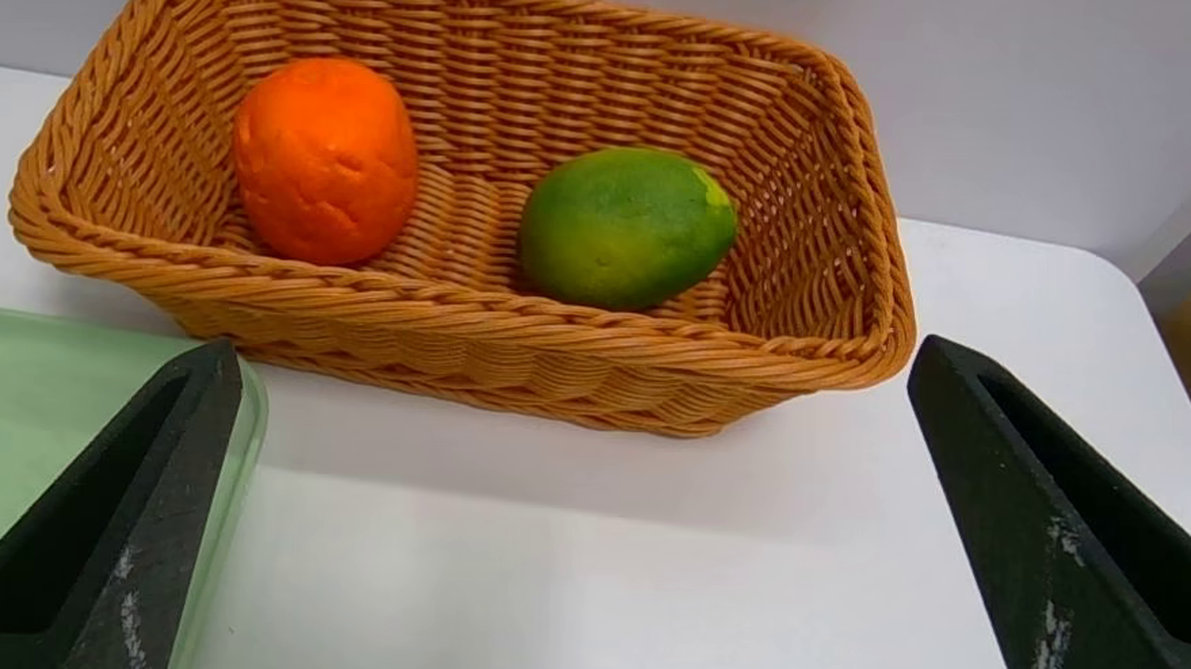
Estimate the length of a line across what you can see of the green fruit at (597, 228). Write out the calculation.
Real size ≈ 8.3 cm
Endpoints: (520, 228), (736, 228)
Apparent size = 736 - 520 = 216 px
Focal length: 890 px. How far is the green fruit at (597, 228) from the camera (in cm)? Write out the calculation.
Depth = focal length × real size / apparent size = 890 × 8.3 / 216 = 34.2 cm
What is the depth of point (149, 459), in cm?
9.7
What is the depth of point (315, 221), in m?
0.337
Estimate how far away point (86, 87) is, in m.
0.306
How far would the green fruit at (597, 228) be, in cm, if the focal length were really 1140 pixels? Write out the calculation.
Depth = focal length × real size / apparent size = 1140 × 8.3 / 216 = 43.8 cm
